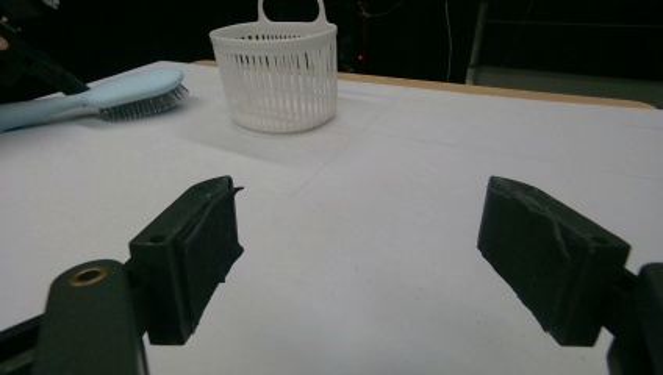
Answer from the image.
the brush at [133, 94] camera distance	397 mm
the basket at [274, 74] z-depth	313 mm
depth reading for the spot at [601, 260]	67 mm
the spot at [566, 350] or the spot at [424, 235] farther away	the spot at [424, 235]
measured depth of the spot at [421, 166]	287 mm
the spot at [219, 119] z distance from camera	400 mm
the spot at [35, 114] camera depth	410 mm
